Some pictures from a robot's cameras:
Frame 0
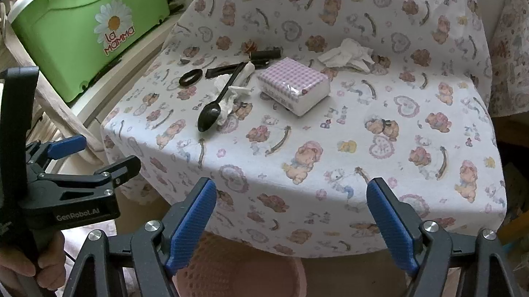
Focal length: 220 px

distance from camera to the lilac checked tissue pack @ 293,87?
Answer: Approximately 23.6 centimetres.
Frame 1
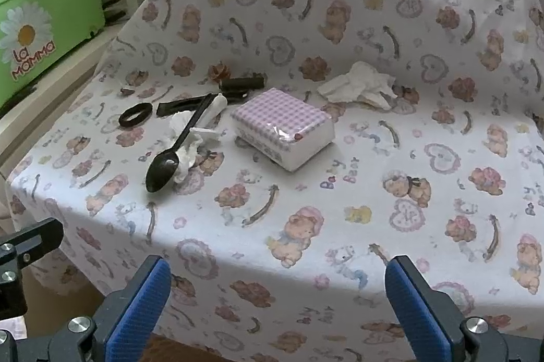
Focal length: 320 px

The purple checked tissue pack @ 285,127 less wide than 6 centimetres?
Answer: no
